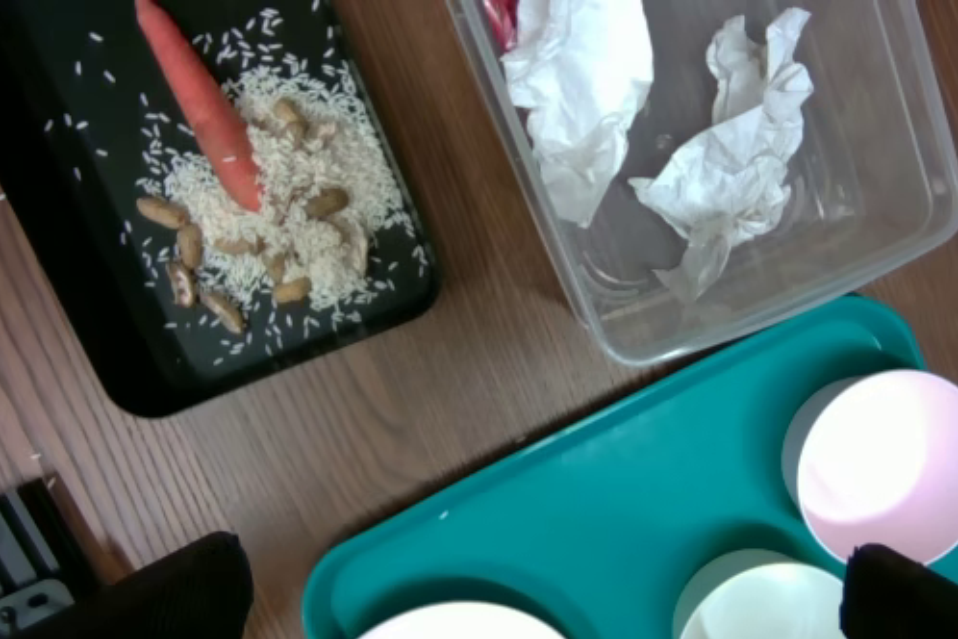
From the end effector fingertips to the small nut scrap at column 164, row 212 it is 34.3 cm.
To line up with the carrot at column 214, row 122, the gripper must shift left.
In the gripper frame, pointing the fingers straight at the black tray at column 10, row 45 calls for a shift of 28.6 cm left and 7.2 cm up.
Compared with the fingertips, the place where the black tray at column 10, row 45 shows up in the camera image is higher.
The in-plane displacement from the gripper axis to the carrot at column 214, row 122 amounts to 17.4 cm left and 3.6 cm up.
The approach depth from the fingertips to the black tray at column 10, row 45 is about 29.4 cm.
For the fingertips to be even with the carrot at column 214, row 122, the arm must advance 26.8 cm.
